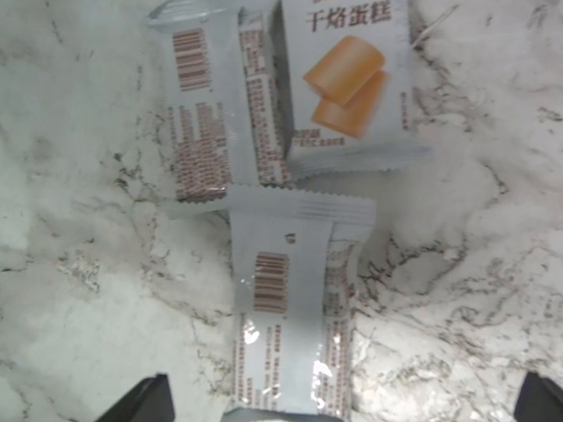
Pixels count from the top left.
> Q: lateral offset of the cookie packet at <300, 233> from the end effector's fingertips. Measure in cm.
left: 1.3 centimeters
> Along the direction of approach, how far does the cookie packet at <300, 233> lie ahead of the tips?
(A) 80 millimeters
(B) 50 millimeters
B
